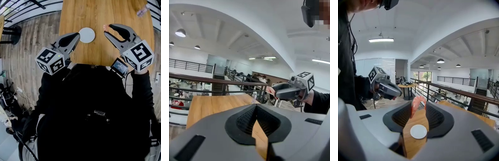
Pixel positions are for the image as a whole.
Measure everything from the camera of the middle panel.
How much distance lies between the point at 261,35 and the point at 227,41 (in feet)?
13.016

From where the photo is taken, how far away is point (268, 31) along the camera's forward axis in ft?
3.081

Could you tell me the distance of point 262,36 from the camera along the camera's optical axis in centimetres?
89.4

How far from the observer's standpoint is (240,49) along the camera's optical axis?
4451 millimetres

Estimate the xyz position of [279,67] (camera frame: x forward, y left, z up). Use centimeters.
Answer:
(373.4, -225.9, 100.7)

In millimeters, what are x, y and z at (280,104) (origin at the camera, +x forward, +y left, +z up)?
(1749, -1129, -894)

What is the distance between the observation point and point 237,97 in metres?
0.824

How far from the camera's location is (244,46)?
3828 millimetres

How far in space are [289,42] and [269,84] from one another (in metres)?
3.328

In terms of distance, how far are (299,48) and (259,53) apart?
288.2cm

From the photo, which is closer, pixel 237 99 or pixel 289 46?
pixel 237 99

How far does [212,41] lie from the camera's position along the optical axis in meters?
3.580

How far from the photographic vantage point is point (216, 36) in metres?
3.040

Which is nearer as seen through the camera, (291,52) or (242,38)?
(291,52)

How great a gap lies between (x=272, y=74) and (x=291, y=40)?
2854 mm

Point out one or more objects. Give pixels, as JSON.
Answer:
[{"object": "shrimp", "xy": [270, 90]}]

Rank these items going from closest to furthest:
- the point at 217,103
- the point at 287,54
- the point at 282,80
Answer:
the point at 217,103 → the point at 287,54 → the point at 282,80

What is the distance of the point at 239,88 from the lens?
2.826m
